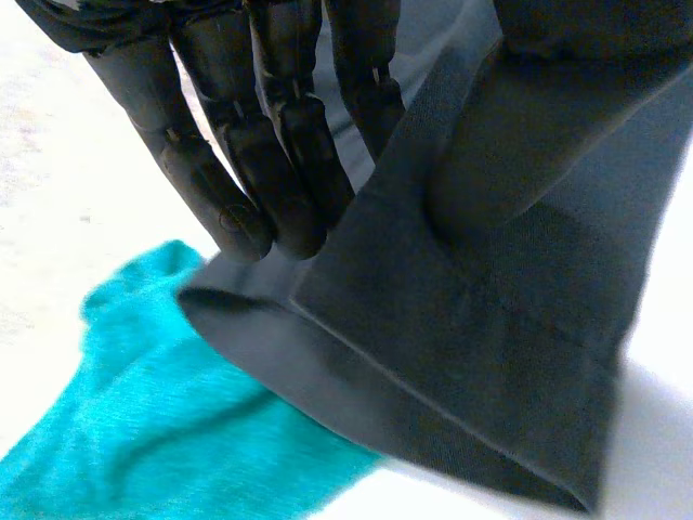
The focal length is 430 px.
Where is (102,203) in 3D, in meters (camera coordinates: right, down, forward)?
(-0.340, -0.084, 0.585)

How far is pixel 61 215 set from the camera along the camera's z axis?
0.56 metres

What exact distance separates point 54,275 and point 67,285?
2.0 centimetres

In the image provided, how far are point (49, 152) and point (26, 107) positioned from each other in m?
0.06

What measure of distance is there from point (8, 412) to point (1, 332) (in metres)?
0.11

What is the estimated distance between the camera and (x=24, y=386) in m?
0.57

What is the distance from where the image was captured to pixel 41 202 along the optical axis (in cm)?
54.8

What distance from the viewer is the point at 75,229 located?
0.57m

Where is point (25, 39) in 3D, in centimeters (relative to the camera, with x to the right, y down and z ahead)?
(-38.8, -27.0, 50.9)

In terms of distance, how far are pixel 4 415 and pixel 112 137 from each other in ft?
1.31

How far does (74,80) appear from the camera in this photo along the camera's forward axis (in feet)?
1.78

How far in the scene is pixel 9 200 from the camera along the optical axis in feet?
1.74

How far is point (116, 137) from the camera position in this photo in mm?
578

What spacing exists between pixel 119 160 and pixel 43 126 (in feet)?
0.30

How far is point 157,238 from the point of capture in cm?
62.9

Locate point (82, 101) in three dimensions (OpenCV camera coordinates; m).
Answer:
(-0.346, -0.212, 0.551)

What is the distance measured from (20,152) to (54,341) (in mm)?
255

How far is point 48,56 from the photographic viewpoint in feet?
1.72
